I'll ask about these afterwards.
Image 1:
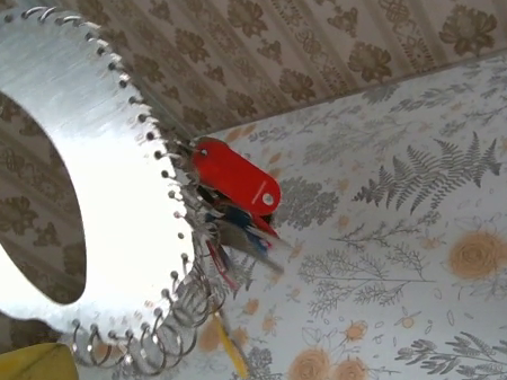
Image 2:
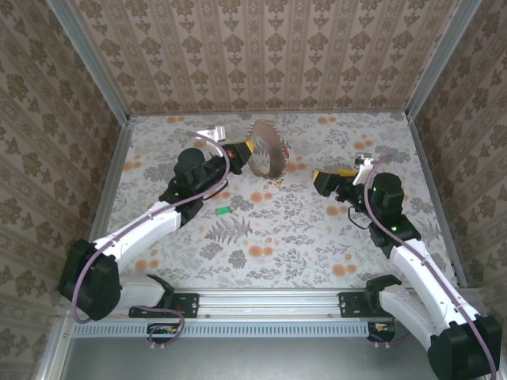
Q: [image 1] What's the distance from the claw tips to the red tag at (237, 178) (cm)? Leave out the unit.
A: 12.8
